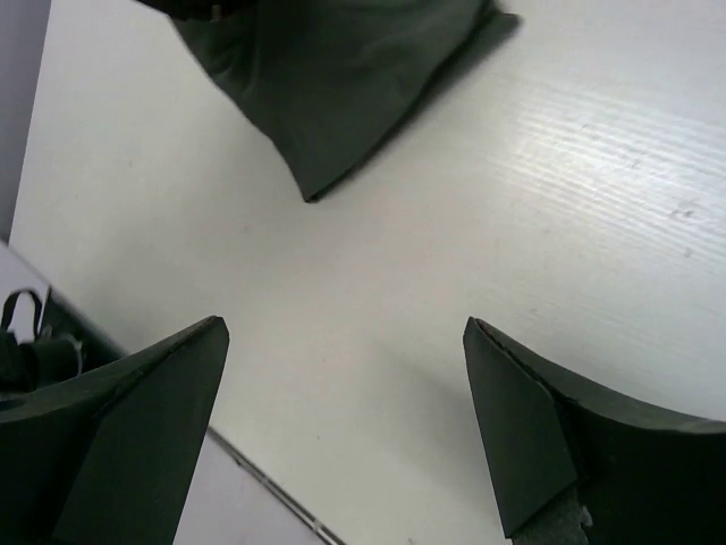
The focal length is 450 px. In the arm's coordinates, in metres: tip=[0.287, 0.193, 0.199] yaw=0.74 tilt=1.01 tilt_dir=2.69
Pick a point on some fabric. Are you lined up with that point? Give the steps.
Fabric: pixel (326, 74)
Where the gripper would land if lowered vertically: (486, 308)
Offset right in the picture ≈ -0.113 m
Offset up in the picture ≈ 0.175 m
Picture right, in the arm's axes = (cos(yaw), sin(yaw)) = (cos(0.74), sin(0.74)) = (0.738, 0.674)
Picture up, in the arm's axes = (-sin(yaw), cos(yaw)) = (-0.674, 0.738)
Move = offset right * picture right + offset up * picture up = -0.113 * (0.738, 0.674) + 0.175 * (-0.674, 0.738) = (-0.201, 0.053) m
Goal = tip + move = (0.287, 0.193) + (-0.201, 0.053) = (0.086, 0.246) m
Distance to move = sqrt((-0.201)^2 + 0.053^2) = 0.208 m
Lined up (within 0.02 m)? 0.208 >= 0.02, so no
